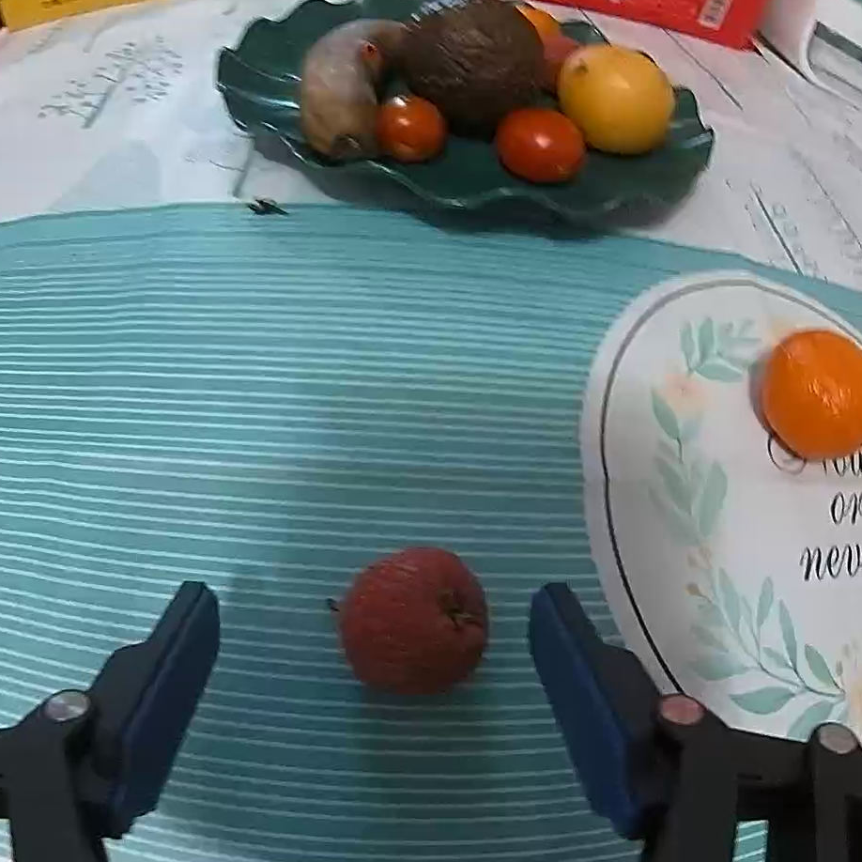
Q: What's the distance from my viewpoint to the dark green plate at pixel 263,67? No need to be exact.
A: 24cm
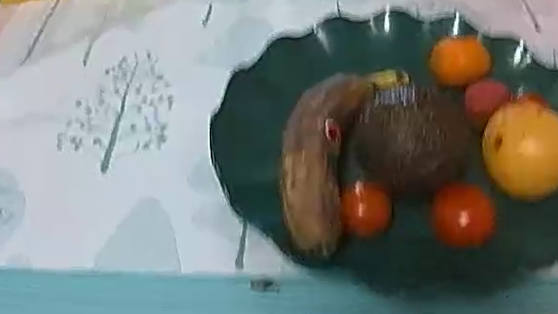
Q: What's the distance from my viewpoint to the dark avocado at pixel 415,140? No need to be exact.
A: 30cm
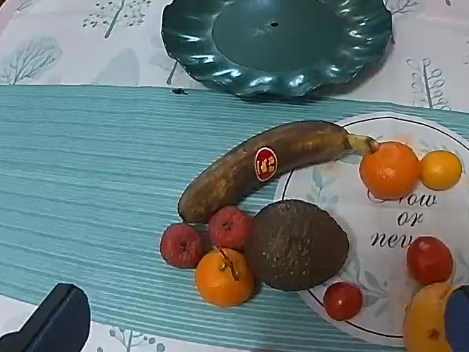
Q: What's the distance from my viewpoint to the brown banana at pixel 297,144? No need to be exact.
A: 33cm
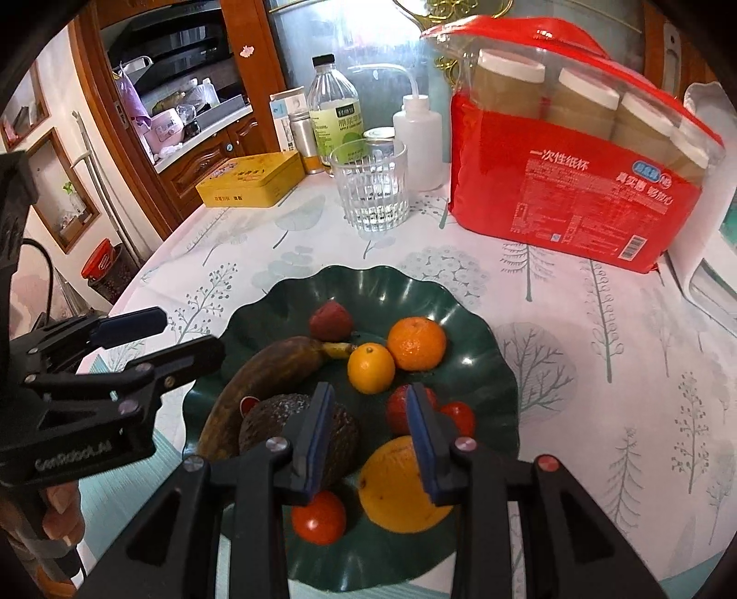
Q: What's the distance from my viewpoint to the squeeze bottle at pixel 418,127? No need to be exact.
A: 28cm
